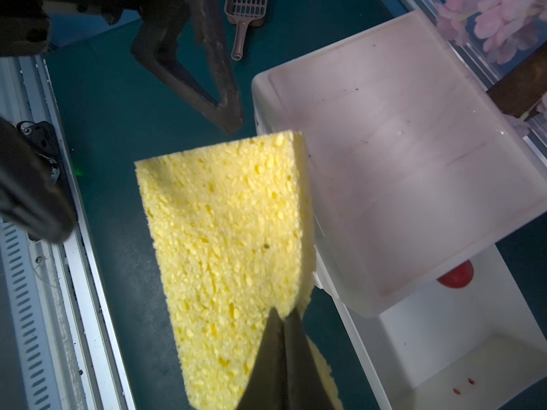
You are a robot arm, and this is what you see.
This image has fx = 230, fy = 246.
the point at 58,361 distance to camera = 14.1 inches.
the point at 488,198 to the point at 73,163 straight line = 24.0 inches.
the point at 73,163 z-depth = 17.1 inches.
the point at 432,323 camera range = 12.3 inches.
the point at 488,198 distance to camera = 7.2 inches.
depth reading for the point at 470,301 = 12.4 inches.
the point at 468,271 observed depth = 7.5 inches.
